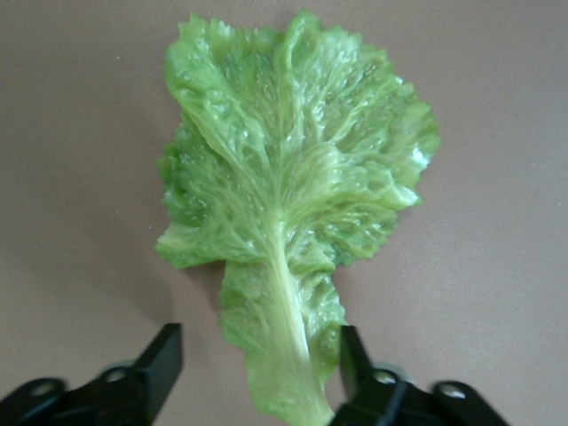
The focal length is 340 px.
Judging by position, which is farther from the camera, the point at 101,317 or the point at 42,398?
the point at 101,317

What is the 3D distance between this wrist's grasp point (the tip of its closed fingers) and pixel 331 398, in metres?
0.048

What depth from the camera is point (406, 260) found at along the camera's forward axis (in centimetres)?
16.0

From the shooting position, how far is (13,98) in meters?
0.154

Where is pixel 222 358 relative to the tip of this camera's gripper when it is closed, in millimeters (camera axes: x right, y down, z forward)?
(-21, 12, 7)

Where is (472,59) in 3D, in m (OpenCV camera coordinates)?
(0.080, -0.066, 0.146)

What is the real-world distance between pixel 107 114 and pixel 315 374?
14.5 centimetres

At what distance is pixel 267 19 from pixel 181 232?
0.324 feet

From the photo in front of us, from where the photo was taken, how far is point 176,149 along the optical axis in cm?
15.3

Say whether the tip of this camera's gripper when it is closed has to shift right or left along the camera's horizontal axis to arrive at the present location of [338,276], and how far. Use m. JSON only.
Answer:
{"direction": "right", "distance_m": 0.036}

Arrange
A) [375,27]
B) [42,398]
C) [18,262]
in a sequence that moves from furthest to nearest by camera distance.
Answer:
[18,262] → [375,27] → [42,398]

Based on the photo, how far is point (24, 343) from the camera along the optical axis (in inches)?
6.81

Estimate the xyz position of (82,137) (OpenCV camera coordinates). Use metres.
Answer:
(-0.093, -0.035, 0.156)

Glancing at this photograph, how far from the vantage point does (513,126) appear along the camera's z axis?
0.150m

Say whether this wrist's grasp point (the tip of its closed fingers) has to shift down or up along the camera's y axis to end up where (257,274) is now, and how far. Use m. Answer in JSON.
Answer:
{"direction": "up", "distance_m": 0.035}

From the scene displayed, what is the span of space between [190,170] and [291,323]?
78 mm

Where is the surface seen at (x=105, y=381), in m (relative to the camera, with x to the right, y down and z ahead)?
(-0.057, 0.052, 0.107)

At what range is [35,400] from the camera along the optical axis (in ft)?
0.318

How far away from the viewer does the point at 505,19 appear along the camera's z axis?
0.143m

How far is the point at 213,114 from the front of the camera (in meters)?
0.128

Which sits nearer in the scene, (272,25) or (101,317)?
(272,25)

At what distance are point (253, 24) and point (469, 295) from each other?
0.518 ft

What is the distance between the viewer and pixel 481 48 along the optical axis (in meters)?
0.145

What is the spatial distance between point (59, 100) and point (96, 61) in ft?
0.082

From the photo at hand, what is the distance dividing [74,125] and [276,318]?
0.410ft

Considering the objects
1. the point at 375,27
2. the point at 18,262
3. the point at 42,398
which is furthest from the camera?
the point at 18,262
